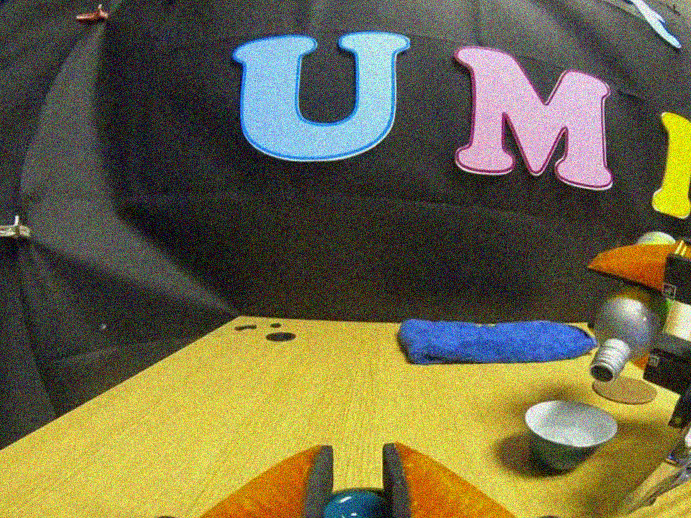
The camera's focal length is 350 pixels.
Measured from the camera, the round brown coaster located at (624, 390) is 307 millimetres away.
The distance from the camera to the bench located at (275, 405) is 330 millimetres.
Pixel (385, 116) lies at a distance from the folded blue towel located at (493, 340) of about 487 millimetres.
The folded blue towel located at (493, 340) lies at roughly 504 millimetres from the camera.
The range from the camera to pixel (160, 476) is 182 millimetres.
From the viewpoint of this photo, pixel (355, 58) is 563 millimetres away.
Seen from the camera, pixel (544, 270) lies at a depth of 636 millimetres.
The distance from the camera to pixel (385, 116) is 584 millimetres.
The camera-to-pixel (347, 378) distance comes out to 414 millimetres.
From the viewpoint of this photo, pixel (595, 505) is 129 millimetres away.
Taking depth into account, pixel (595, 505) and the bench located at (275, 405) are 327 millimetres apart.
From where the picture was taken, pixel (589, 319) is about 647 millimetres away.
